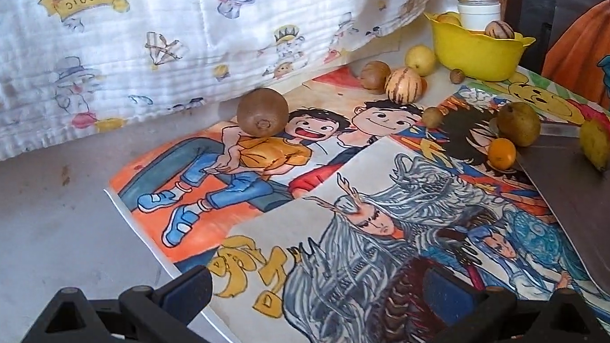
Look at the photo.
The breadth of the round brown kiwi fruit near <261, 115> is about 2 in.
The vector from the round brown kiwi fruit near <261, 115> to the small orange near <501, 150> has a length of 10 in.
